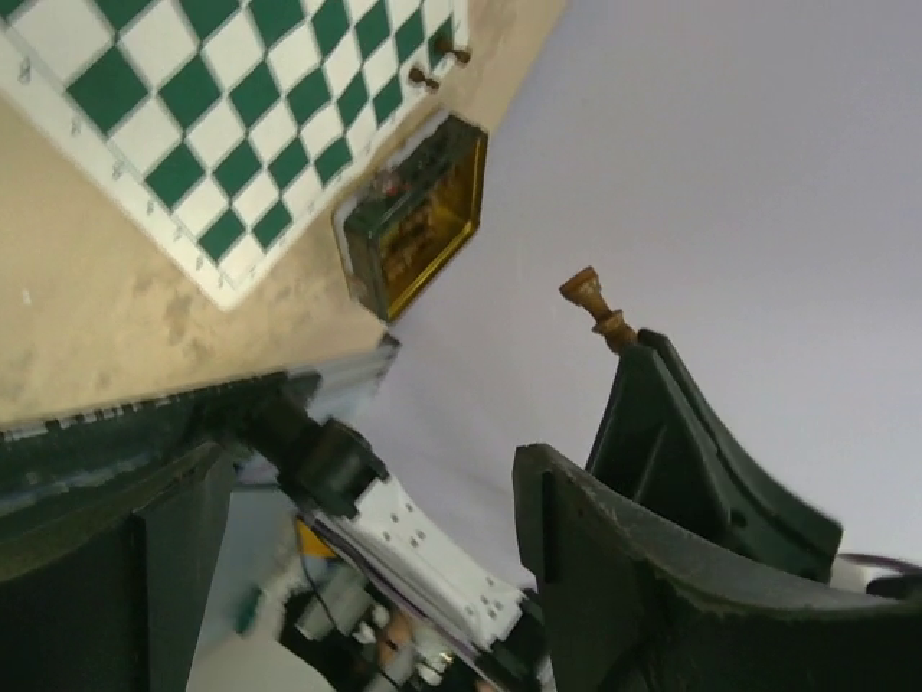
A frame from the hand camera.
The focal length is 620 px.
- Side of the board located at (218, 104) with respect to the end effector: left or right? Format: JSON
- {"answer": "left"}
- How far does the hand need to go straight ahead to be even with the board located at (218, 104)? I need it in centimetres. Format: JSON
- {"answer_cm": 28.4}
